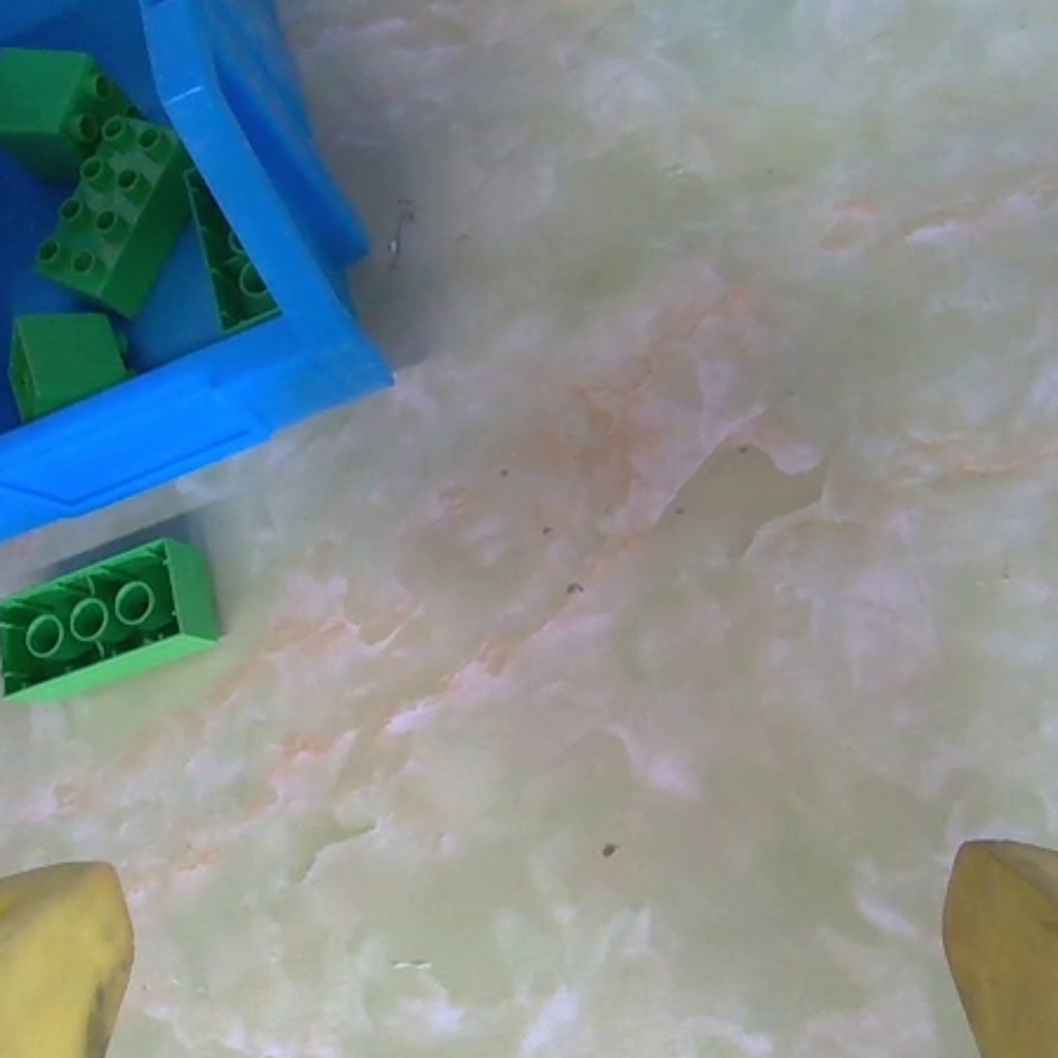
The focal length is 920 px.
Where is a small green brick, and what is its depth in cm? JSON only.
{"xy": [241, 295], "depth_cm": 29.1}
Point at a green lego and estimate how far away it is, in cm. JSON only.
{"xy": [137, 609], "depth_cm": 28.1}
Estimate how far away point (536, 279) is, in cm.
28.9
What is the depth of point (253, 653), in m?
0.28
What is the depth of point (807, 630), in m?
0.24
